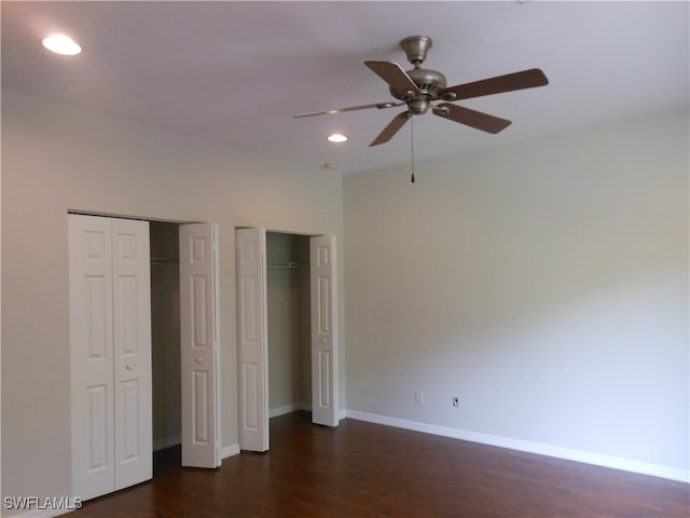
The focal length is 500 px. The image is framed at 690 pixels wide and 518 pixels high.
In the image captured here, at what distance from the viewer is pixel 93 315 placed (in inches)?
146

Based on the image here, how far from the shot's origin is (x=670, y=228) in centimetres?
399

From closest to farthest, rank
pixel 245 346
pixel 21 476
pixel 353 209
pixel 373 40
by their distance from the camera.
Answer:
pixel 373 40
pixel 21 476
pixel 245 346
pixel 353 209

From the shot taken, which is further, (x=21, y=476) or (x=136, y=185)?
(x=136, y=185)

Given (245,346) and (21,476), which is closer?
(21,476)

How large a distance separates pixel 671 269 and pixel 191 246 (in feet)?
12.9

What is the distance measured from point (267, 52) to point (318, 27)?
15.3 inches

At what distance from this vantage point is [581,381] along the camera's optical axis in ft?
14.3

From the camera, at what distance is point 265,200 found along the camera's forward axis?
5074mm

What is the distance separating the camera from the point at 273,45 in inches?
106

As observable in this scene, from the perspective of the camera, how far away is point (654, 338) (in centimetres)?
403

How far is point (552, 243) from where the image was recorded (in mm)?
4547

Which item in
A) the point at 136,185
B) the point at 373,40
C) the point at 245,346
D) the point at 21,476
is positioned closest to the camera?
the point at 373,40

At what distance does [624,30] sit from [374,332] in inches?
153

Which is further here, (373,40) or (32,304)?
(32,304)

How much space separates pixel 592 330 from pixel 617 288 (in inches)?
16.2

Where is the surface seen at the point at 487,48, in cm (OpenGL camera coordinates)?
(78, 116, -277)

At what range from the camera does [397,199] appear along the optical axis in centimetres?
558

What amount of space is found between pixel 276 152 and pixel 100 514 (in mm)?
3318

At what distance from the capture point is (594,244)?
433 cm

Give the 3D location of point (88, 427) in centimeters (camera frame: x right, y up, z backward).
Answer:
(-185, -122, -364)

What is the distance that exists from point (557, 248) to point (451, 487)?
7.34 feet

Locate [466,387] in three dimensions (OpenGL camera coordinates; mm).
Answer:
(1210, -1285, -5031)
